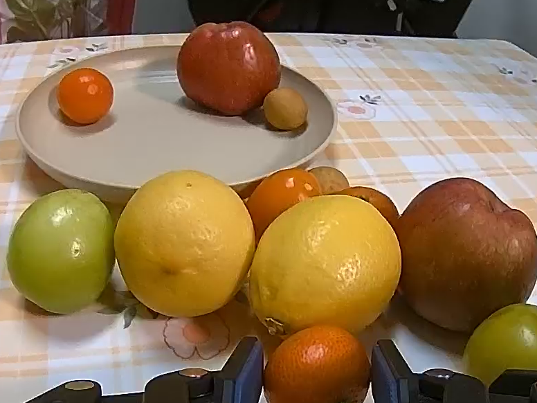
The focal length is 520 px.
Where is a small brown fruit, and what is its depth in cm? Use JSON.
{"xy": [285, 109], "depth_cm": 32.1}
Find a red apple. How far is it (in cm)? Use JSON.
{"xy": [467, 251], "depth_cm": 19.2}
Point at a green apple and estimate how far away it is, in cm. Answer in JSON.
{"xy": [62, 251], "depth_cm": 17.7}
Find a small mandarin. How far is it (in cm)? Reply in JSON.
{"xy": [316, 376], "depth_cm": 14.7}
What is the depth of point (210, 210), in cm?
18.7
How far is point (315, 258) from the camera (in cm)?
17.8
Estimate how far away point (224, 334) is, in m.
0.204
